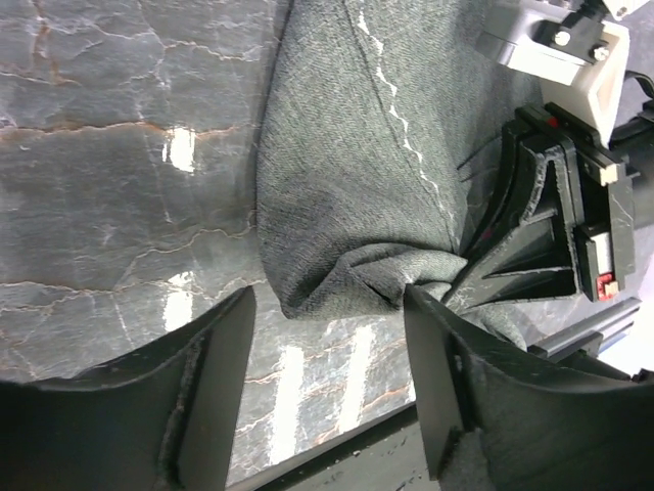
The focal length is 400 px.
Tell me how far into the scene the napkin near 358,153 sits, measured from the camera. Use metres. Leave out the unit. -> 0.19
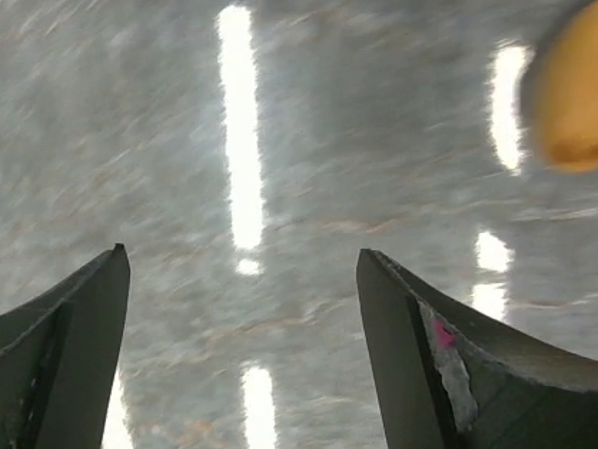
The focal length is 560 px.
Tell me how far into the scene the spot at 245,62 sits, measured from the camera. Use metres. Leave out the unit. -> 0.22
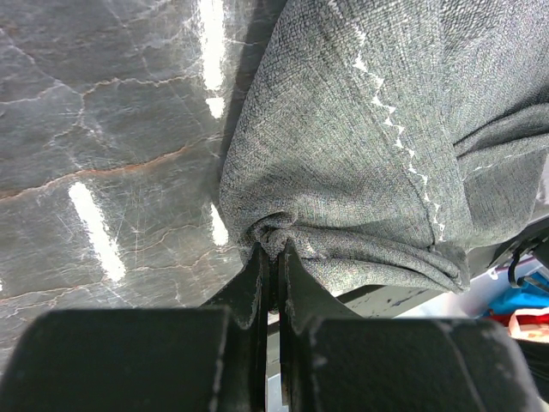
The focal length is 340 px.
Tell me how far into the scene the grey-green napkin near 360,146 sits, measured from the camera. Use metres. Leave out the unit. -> 0.15
